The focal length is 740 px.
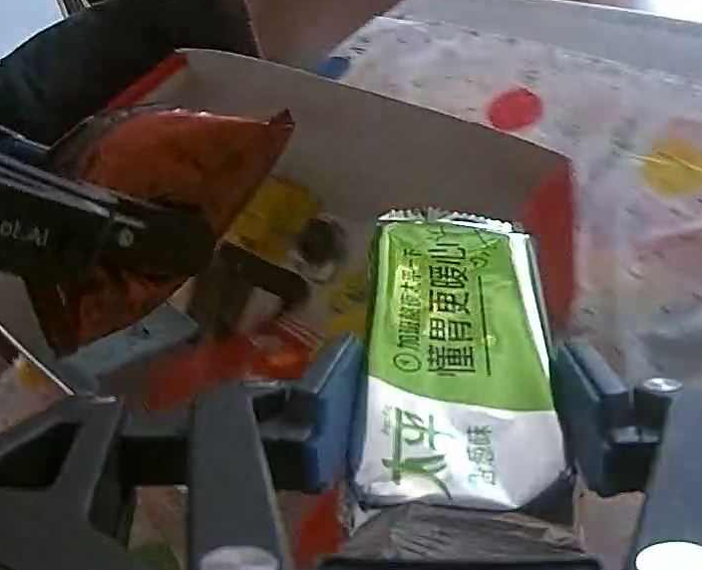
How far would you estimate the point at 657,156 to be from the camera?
1.495 ft

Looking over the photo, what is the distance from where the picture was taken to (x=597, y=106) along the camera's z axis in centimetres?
50.1

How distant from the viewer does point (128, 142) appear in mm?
218

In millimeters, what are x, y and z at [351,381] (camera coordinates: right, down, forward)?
(0, 16, 127)

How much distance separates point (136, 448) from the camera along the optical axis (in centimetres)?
9.3

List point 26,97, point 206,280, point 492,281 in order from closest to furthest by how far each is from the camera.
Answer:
1. point 492,281
2. point 206,280
3. point 26,97

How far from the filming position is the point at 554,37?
56.9 centimetres

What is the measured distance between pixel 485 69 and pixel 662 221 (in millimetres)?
210

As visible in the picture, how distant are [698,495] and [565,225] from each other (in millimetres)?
285

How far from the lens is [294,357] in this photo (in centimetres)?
40.6

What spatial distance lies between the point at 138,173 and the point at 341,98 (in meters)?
0.203

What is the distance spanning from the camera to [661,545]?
61 mm

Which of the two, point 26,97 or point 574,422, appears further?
point 26,97

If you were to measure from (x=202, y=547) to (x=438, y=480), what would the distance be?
0.053m

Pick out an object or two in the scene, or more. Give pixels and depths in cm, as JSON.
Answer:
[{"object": "Oreo packet", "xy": [159, 167], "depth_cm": 21.9}]

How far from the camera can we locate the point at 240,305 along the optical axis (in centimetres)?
41.5

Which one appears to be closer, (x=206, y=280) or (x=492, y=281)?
(x=492, y=281)

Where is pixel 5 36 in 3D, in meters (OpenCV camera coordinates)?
(-0.982, -0.645, 1.827)
